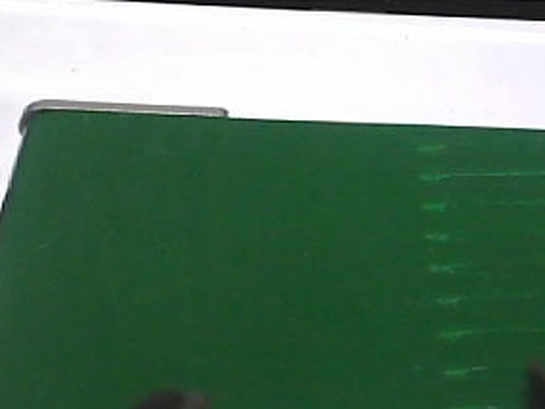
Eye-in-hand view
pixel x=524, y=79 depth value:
50.8 cm
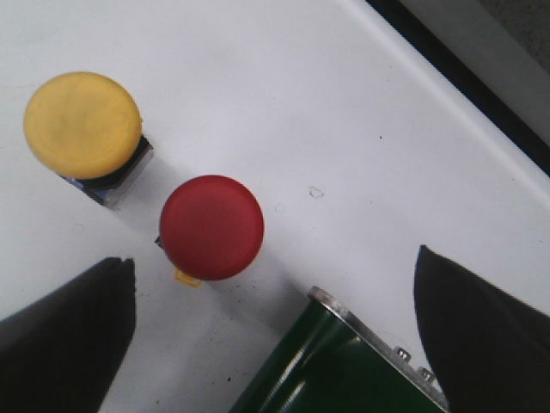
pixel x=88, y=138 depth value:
14.8 cm
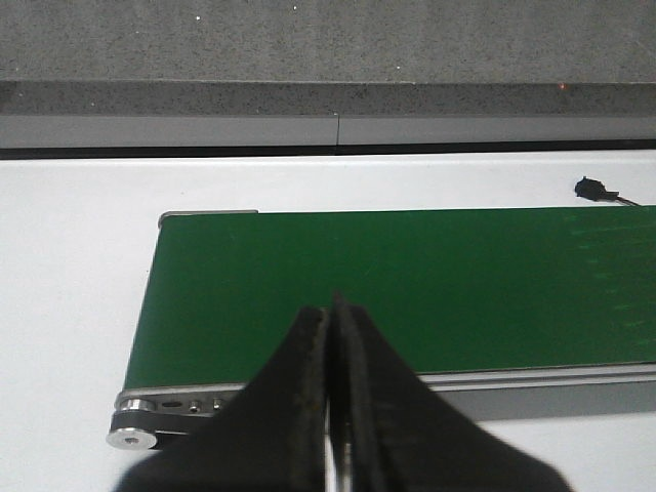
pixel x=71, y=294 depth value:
42.9 cm
